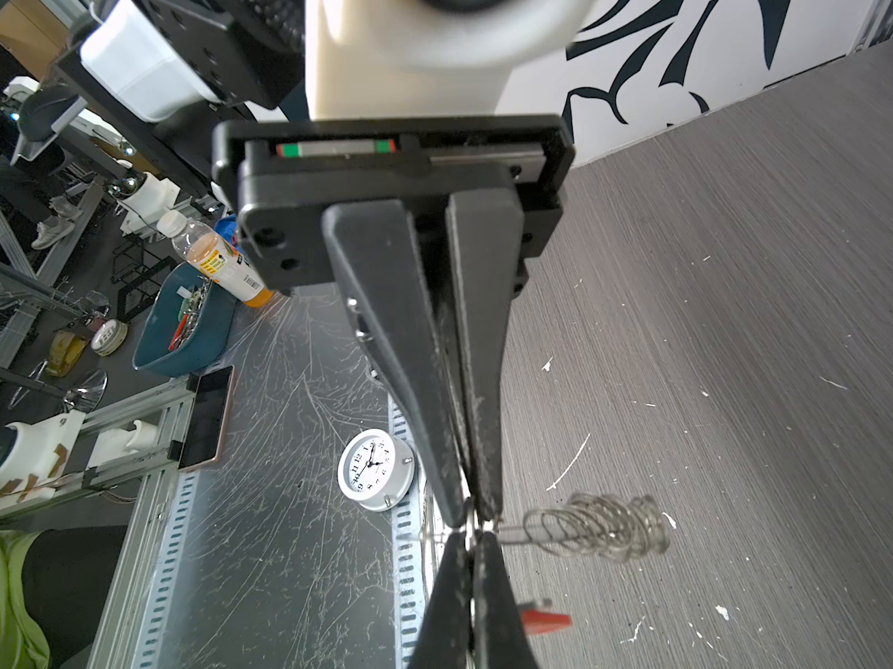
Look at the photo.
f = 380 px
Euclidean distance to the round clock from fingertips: 393 millimeters
